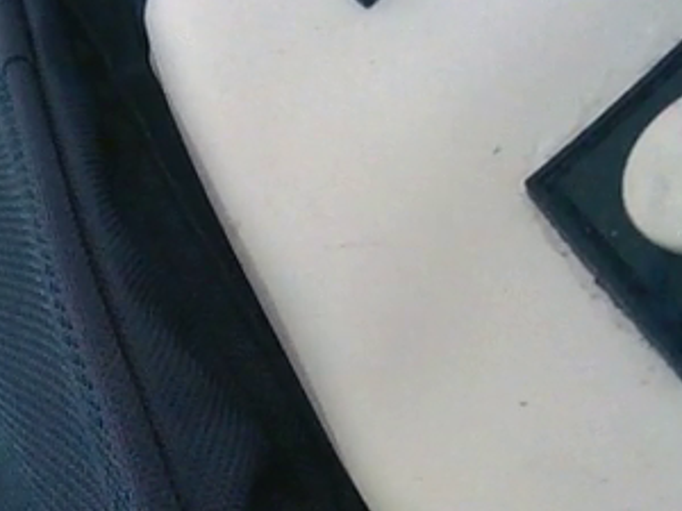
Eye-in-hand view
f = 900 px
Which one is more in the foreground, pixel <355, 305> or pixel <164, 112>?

pixel <355, 305>

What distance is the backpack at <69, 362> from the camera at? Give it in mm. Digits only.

100

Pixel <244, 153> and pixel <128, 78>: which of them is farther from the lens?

pixel <128, 78>

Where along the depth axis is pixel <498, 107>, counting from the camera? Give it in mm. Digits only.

91

